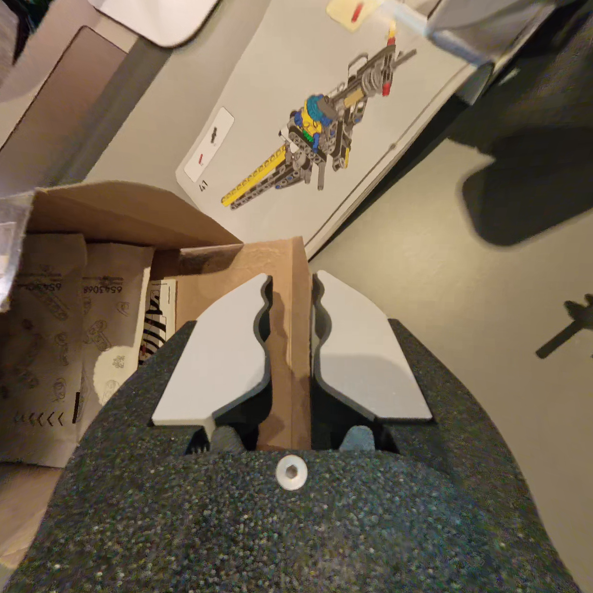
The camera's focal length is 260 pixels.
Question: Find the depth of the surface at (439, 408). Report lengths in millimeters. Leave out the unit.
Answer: 65

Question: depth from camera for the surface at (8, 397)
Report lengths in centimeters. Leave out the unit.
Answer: 15.9

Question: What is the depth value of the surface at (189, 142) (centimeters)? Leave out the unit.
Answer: 20.6

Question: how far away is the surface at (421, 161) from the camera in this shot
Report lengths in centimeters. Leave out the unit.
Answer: 15.7

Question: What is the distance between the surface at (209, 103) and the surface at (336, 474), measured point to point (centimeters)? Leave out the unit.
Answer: 25.5

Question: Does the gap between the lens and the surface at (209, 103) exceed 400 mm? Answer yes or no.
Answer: no

